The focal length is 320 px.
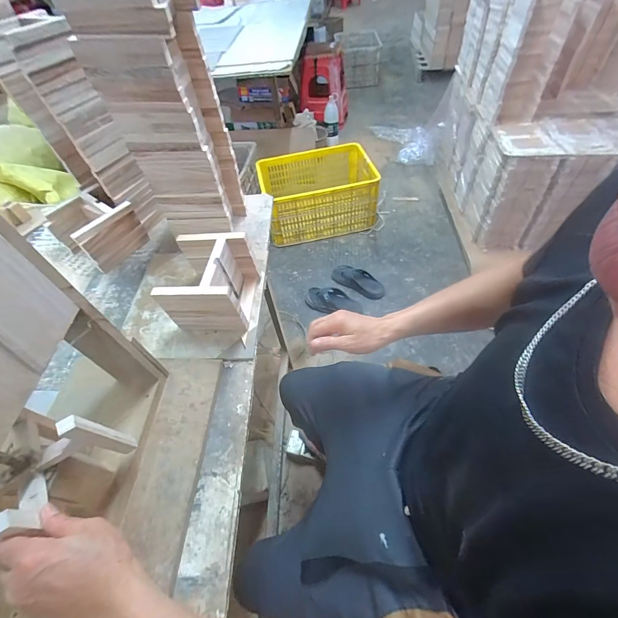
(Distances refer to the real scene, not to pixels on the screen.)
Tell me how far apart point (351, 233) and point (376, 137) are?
1019 millimetres

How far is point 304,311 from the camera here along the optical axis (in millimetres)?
1567

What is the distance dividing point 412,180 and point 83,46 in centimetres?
185.8

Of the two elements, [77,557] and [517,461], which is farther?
[77,557]

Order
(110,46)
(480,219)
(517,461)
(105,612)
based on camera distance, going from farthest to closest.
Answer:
1. (480,219)
2. (110,46)
3. (105,612)
4. (517,461)

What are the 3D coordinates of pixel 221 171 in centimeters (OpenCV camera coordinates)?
(-22.4, -35.3, 82.2)

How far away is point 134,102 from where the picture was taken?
561mm

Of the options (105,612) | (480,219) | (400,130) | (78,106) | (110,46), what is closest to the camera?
(105,612)

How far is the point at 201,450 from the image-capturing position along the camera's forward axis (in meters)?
0.53

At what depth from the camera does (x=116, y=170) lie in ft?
2.51

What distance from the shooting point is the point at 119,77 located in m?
0.53

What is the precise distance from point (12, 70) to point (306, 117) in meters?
1.72

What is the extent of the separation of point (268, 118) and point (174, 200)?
165.9 cm

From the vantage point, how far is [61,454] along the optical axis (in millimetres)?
392

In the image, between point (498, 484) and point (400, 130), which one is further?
point (400, 130)

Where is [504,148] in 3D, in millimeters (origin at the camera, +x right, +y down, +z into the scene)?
(728, -595, 1188)

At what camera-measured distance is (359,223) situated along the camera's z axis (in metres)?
1.80

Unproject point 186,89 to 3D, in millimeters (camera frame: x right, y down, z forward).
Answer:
(-254, -454, 661)

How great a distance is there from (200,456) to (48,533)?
21.3cm

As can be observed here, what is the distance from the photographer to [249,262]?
2.351 ft

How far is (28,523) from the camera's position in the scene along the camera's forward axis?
323 mm

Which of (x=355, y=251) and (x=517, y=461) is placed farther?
(x=355, y=251)

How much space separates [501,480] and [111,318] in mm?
777
